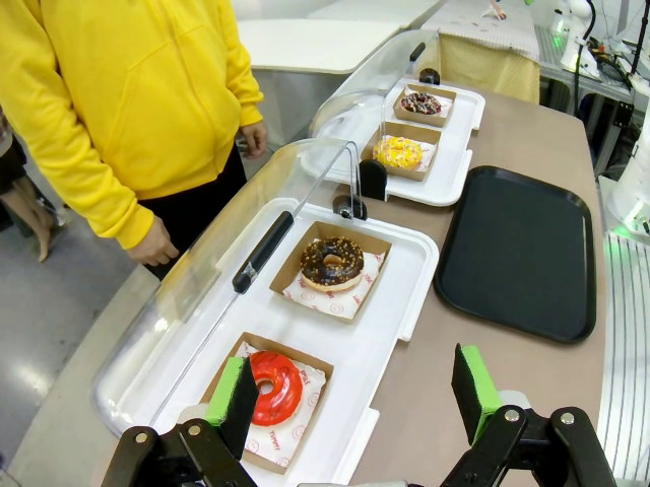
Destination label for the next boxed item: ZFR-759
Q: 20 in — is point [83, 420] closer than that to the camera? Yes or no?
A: no
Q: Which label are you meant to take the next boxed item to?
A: ZFR-759
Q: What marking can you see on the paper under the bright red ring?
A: Small red print on white
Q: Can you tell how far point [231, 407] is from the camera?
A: approx. 4 in
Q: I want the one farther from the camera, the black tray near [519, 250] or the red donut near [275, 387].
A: the black tray
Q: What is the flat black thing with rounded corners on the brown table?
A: It is an empty serving tray.
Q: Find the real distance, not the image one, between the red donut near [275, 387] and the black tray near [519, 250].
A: approx. 17 in
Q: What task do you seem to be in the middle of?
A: I seem to be handling donuts in small boxes, perhaps to serve them.
